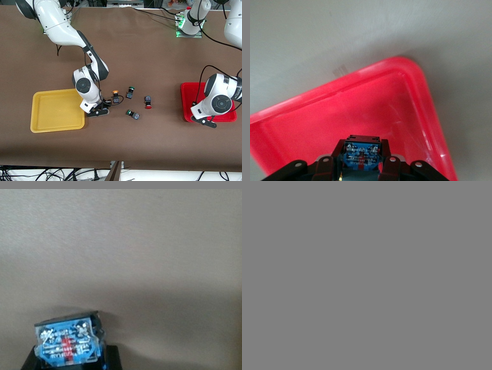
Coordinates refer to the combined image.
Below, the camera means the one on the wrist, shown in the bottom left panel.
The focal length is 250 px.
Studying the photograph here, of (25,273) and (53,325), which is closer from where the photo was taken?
(53,325)

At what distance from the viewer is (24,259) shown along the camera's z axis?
0.165m

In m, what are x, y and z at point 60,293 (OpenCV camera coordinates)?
(-0.042, 0.009, 0.166)

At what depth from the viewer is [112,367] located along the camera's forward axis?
13.3 centimetres

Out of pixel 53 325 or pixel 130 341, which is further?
pixel 130 341

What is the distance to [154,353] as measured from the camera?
0.168m

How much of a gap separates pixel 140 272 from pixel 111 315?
0.035 m

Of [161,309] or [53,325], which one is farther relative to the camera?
[161,309]

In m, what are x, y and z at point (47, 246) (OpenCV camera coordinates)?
(-0.051, -0.023, 0.164)

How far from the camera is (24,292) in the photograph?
6.56 inches

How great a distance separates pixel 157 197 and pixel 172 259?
0.135 feet

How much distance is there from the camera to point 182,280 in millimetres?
164

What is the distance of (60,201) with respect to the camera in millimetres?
162

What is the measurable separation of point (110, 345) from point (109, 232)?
0.239 feet

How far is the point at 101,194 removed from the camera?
0.161m

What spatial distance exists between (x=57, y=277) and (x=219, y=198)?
0.379 ft

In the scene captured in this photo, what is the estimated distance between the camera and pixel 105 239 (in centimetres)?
16.3
